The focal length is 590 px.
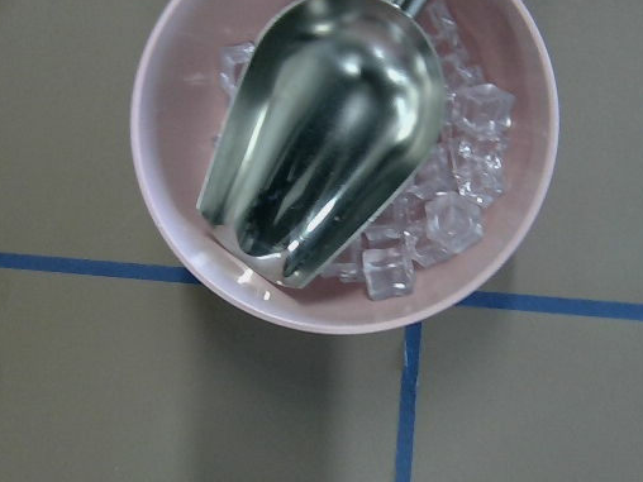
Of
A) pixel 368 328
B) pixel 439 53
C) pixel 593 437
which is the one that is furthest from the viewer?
pixel 593 437

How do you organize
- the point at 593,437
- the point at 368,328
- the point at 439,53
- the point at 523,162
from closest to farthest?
the point at 368,328
the point at 523,162
the point at 439,53
the point at 593,437

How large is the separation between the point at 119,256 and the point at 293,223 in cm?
14.3

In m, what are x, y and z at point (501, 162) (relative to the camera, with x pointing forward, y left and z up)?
(0.312, -0.097, 0.042)

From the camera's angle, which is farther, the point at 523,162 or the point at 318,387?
the point at 318,387

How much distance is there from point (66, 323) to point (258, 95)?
0.205 m

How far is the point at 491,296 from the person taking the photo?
35.4cm

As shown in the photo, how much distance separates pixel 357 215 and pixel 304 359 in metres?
0.118

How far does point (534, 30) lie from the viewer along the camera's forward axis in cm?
26.8

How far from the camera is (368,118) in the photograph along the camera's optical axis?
0.920 ft

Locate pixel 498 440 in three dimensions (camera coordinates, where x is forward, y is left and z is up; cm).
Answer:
(34.7, -10.6, -12.0)

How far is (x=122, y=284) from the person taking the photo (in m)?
0.378

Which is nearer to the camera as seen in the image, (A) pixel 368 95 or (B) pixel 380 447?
(A) pixel 368 95

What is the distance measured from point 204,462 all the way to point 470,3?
0.306 metres

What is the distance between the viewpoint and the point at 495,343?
35.2 centimetres

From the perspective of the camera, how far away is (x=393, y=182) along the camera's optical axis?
0.278m

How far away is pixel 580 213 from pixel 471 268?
0.377 feet

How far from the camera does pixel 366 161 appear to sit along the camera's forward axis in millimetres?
284

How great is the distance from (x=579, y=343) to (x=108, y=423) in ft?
0.969

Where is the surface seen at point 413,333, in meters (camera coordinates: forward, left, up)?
(0.357, -0.056, -0.057)

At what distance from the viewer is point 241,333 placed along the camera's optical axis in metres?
0.368

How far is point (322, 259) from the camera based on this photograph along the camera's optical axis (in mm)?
292
